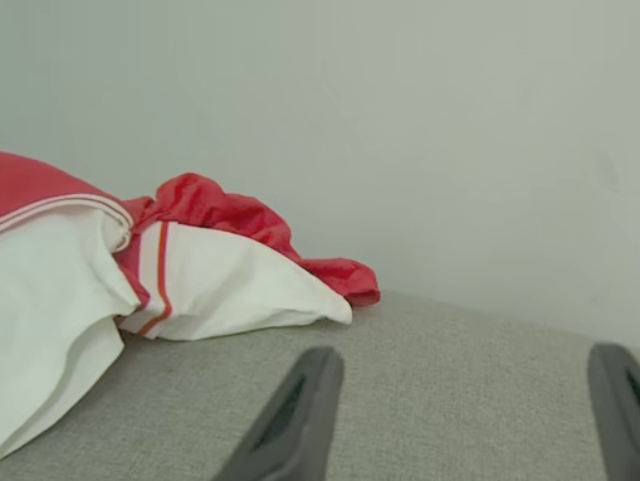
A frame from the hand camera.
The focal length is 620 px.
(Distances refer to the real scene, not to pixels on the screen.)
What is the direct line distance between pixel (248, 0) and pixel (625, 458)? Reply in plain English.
The direct distance between pixel (248, 0) and pixel (625, 458) works out to 0.614m.
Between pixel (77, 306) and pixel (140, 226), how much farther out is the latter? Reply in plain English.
Relative to pixel (77, 306), pixel (140, 226) is further back by 0.084m.
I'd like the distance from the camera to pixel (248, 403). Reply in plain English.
From the lens, pixel (248, 403) is about 0.288m away.
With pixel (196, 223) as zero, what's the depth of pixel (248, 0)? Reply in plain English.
Taking pixel (196, 223) as the reference, pixel (248, 0) is farther away by 0.244m.
